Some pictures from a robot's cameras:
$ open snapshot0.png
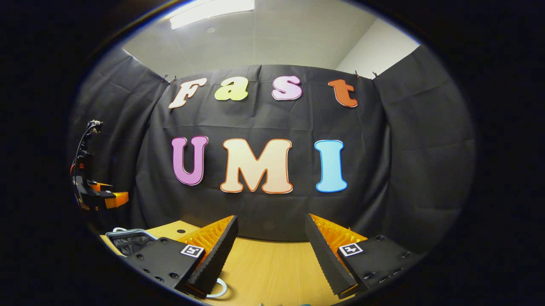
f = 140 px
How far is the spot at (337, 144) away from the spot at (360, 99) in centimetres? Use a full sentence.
Taking depth into account, the spot at (337, 144) and the spot at (360, 99) are 49.2 cm apart.
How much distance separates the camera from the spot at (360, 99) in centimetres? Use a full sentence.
The distance between the camera and the spot at (360, 99) comes out to 77.2 cm.
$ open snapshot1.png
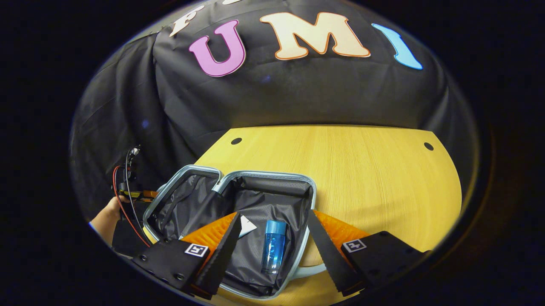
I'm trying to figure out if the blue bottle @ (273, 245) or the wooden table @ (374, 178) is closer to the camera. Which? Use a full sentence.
In the depth comparison of the blue bottle @ (273, 245) and the wooden table @ (374, 178), the closer one is the blue bottle.
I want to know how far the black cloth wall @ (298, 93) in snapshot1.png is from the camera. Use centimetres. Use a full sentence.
The camera depth at the black cloth wall @ (298, 93) in snapshot1.png is 50.0 cm.
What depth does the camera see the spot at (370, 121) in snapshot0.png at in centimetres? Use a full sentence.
The spot at (370, 121) in snapshot0.png lies at roughly 73.2 cm from the camera.
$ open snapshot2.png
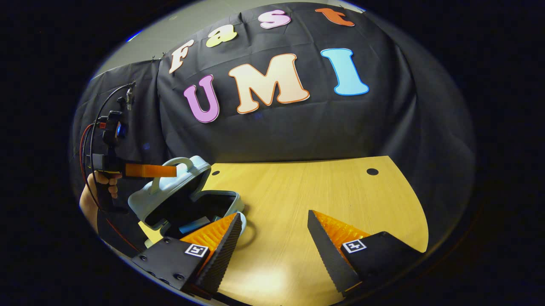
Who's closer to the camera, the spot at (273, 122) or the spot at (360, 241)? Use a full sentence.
The spot at (273, 122) and the spot at (360, 241) differ in depth, and the closer of them is the spot at (360, 241).
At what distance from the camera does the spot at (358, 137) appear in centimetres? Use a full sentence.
The picture puts the spot at (358, 137) at a depth of 61.9 cm.
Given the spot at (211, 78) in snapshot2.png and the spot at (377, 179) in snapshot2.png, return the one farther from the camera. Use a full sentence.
Between the spot at (211, 78) in snapshot2.png and the spot at (377, 179) in snapshot2.png, the object deeper in the scene is the spot at (211, 78) in snapshot2.png.
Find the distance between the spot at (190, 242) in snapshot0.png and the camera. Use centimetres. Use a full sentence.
The spot at (190, 242) in snapshot0.png is at a depth of 7.7 cm.
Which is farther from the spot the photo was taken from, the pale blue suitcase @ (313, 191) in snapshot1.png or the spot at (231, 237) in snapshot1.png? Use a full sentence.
Between the pale blue suitcase @ (313, 191) in snapshot1.png and the spot at (231, 237) in snapshot1.png, the more distant from the lens is the pale blue suitcase @ (313, 191) in snapshot1.png.
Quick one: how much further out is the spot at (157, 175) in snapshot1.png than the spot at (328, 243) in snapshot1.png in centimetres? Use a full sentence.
Along the optical axis, the spot at (157, 175) in snapshot1.png lies beyond the spot at (328, 243) in snapshot1.png by 59.2 cm.
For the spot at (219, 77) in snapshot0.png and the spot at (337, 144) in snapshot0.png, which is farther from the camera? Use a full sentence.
Checking the spot at (219, 77) in snapshot0.png against the spot at (337, 144) in snapshot0.png, the farther from the camera turns out to be the spot at (219, 77) in snapshot0.png.
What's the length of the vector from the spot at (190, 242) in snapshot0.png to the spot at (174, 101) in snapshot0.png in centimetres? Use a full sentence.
Between the spot at (190, 242) in snapshot0.png and the spot at (174, 101) in snapshot0.png, the distance is 118.6 cm.
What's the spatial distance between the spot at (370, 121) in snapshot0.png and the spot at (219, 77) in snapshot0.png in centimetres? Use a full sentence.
Between the spot at (370, 121) in snapshot0.png and the spot at (219, 77) in snapshot0.png, the distance is 117.8 cm.
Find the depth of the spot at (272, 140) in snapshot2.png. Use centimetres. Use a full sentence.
In camera coordinates, the spot at (272, 140) in snapshot2.png has a depth of 75.4 cm.
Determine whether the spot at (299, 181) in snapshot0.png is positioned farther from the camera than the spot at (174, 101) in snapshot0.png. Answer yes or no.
no
